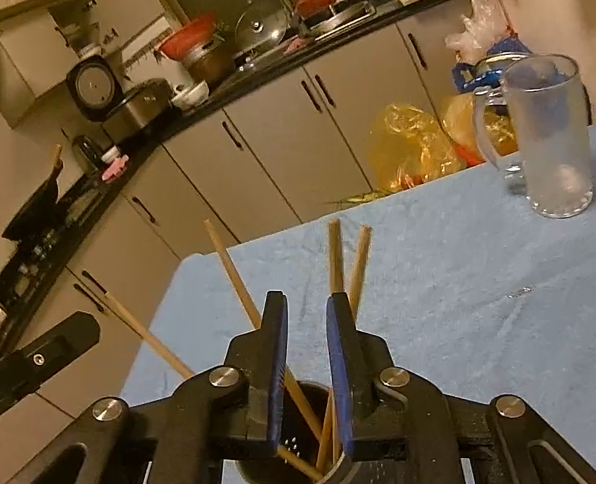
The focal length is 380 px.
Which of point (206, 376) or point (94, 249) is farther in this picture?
point (94, 249)

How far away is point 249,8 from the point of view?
1.660 m

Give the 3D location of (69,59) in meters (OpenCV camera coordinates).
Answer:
(-1.095, -0.834, 1.402)

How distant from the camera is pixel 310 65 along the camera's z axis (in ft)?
4.065

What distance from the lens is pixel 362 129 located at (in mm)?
1386

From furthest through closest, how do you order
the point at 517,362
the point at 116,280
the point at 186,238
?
1. the point at 186,238
2. the point at 116,280
3. the point at 517,362

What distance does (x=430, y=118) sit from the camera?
1.969 ft

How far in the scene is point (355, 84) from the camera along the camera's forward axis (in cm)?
126.4

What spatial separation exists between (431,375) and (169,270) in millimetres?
1286

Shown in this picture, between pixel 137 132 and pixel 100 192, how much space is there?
0.340 metres

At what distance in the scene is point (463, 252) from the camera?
1.217 feet

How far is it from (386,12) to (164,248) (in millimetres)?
1204

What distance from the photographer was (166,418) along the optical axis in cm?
6.8

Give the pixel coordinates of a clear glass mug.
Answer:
[550, 136]

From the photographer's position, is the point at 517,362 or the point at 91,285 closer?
the point at 517,362

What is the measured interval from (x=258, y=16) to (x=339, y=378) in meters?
1.994

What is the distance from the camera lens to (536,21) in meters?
0.666

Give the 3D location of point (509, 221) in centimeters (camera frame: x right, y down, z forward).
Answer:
(22.8, -1.8, 36.2)
